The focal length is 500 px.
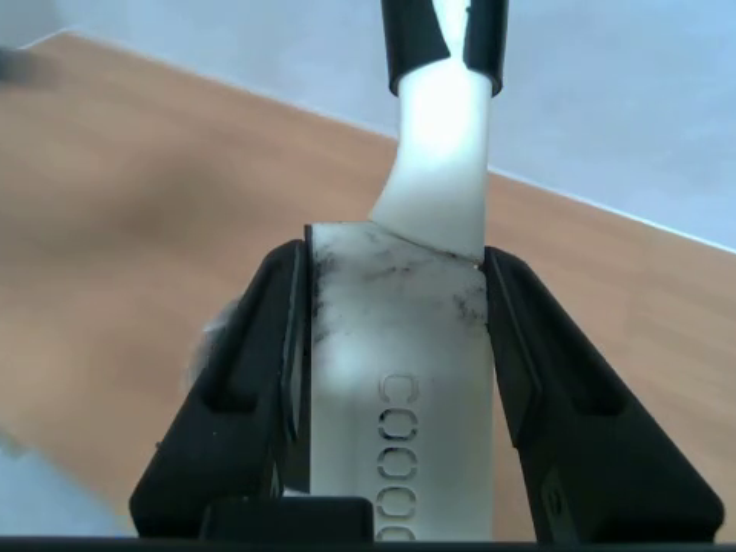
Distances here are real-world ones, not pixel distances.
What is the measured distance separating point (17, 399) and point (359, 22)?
1.897 feet

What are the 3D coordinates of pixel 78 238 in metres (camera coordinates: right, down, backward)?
(-0.359, -0.047, -0.613)

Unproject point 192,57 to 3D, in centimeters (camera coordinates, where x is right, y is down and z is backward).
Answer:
(-30.4, -37.8, -85.7)

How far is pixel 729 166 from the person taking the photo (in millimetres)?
533

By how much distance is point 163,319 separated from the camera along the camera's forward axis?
527 millimetres

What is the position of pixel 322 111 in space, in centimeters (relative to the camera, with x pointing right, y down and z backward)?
(-7.1, -26.0, -78.6)

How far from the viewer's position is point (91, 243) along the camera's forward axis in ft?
1.99

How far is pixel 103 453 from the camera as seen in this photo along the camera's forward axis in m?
0.43

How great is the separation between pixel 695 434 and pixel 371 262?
1.459ft

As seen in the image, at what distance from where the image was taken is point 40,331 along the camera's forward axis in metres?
0.51

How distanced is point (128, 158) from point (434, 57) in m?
0.70

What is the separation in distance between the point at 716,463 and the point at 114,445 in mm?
520

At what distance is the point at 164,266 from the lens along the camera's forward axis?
22.87 inches

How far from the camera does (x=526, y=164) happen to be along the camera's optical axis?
66.3 cm

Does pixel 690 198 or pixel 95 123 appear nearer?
pixel 690 198

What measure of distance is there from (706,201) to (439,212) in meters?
0.56

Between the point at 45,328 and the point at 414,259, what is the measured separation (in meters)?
0.51

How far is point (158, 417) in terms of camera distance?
449 millimetres

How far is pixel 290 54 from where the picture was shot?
74.2 centimetres
